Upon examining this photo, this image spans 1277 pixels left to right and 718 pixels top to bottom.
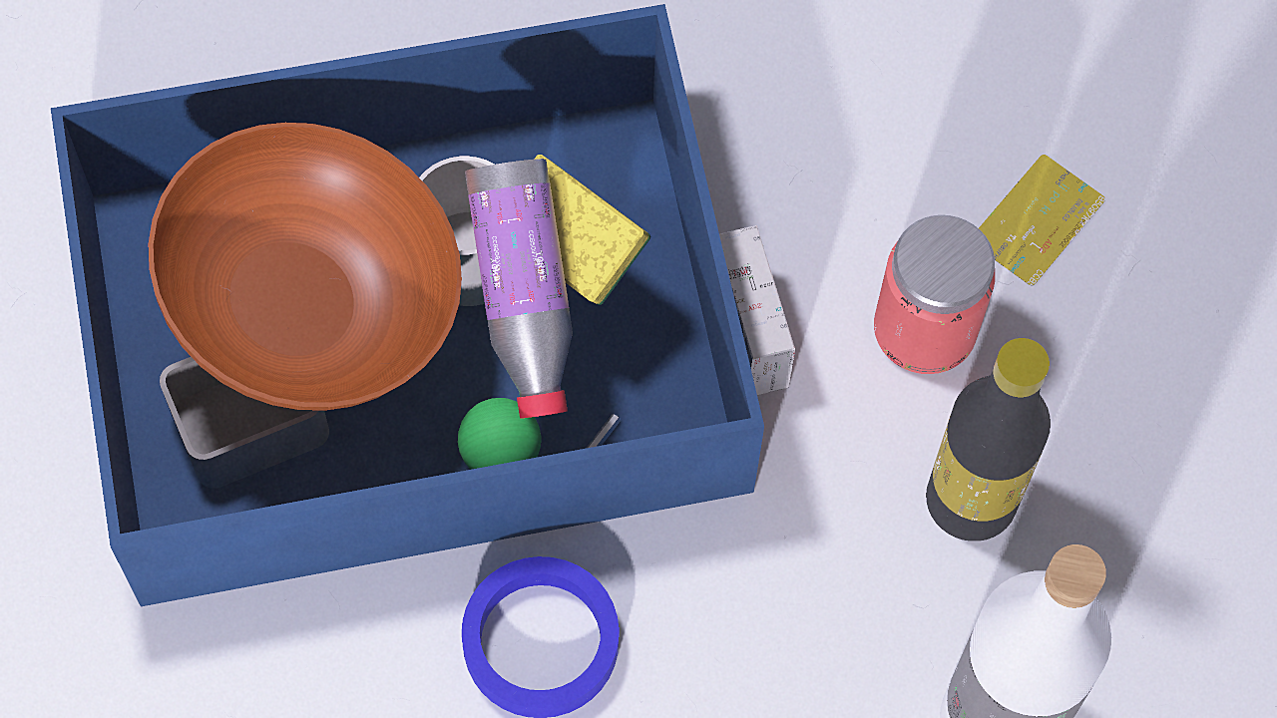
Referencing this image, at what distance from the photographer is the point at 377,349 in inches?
68.55

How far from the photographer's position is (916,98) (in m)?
1.901

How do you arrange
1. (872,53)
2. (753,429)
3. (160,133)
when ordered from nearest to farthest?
(753,429), (160,133), (872,53)

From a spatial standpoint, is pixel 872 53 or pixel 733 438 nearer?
pixel 733 438

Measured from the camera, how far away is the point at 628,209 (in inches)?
73.30

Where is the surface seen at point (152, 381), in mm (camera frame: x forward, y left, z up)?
(1809, 320, -15)

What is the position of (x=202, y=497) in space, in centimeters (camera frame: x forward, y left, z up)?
(177.8, 28.2, -8.9)

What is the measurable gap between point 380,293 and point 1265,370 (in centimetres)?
58.7

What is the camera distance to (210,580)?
173.4 cm

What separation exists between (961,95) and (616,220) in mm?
313

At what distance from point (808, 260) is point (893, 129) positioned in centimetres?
11.7

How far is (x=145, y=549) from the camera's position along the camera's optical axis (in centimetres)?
165.9

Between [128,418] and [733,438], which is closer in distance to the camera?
[733,438]

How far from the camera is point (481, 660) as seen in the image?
1718 mm

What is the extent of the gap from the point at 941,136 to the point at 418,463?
0.427 metres

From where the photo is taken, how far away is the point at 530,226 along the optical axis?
5.532 ft

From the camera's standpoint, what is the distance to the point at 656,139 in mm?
1883
